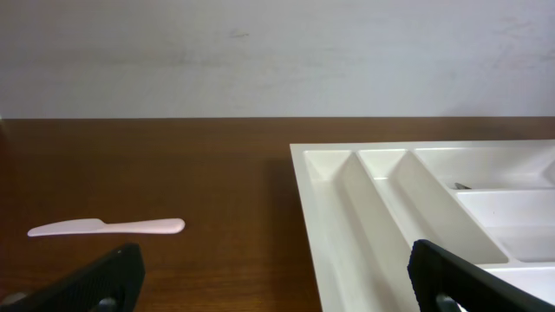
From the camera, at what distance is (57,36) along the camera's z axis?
511mm

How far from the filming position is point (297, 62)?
56.0 cm

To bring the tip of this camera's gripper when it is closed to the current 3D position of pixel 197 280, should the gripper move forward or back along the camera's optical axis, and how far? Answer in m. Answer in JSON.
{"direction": "forward", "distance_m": 0.182}

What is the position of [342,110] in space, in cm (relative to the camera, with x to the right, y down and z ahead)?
(13.8, -10.1, 61.4)

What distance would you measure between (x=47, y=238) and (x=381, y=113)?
1.993ft

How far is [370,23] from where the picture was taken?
53.2cm

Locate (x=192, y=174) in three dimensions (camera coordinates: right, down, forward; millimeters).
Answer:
(-132, 27, 428)

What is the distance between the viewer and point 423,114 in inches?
24.73

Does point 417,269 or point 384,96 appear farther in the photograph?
point 384,96

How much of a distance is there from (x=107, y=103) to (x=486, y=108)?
0.823 meters

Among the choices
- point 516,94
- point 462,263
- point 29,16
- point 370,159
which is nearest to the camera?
point 462,263

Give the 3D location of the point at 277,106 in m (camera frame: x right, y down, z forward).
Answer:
(-0.002, -0.108, 0.602)

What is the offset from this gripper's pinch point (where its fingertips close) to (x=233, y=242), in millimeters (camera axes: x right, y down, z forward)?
(-50, 63, 223)

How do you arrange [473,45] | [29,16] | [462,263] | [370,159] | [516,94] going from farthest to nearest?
1. [516,94]
2. [473,45]
3. [29,16]
4. [370,159]
5. [462,263]

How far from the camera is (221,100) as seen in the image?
0.589 meters

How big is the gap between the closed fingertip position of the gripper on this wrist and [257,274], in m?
0.208

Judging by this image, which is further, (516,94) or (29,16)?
(516,94)

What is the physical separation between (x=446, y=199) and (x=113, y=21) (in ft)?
1.980

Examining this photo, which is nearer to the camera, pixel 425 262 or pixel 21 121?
pixel 425 262

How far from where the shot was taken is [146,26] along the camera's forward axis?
512 millimetres

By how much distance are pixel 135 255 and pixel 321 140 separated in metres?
0.457

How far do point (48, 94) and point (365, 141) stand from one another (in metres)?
0.632

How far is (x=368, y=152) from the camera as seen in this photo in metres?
0.407

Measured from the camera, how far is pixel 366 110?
24.29 inches

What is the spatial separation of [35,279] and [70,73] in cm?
42.4

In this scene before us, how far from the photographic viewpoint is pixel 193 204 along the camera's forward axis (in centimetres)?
37.1

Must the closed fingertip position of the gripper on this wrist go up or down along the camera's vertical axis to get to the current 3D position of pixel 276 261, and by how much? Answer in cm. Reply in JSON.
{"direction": "down", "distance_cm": 7.7}
